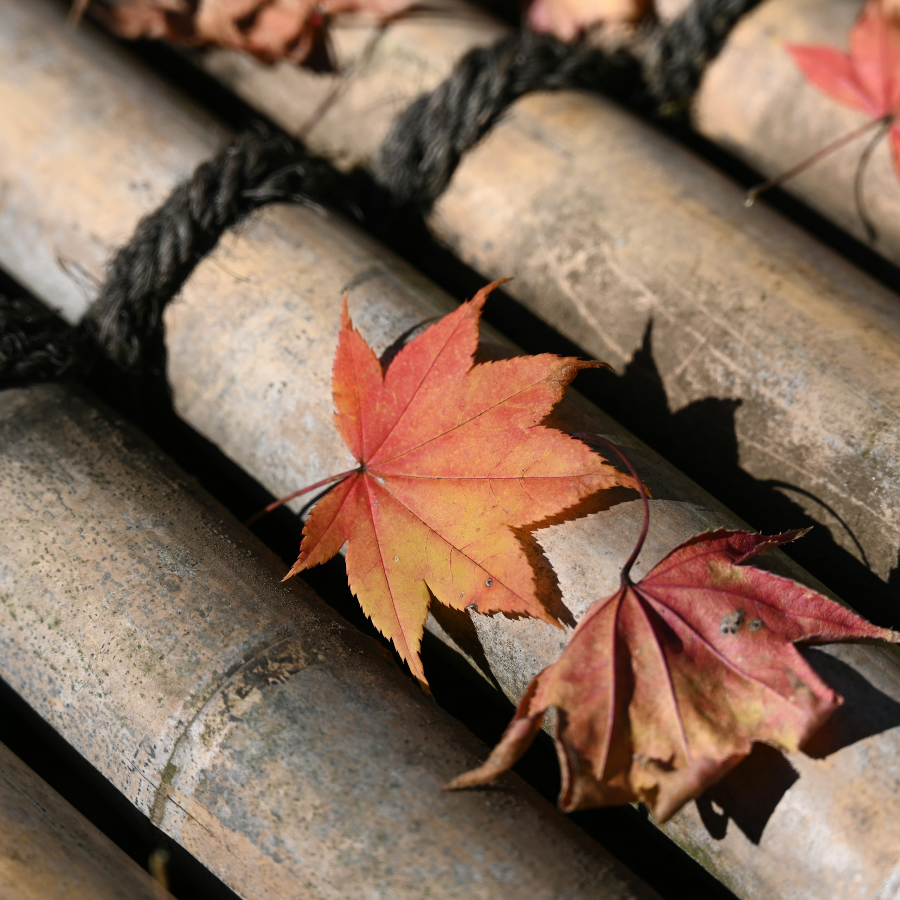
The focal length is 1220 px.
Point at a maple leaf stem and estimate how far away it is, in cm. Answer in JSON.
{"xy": [645, 503], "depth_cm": 18.1}
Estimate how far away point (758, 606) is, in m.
0.177
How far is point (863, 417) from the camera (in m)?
0.210
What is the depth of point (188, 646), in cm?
18.8
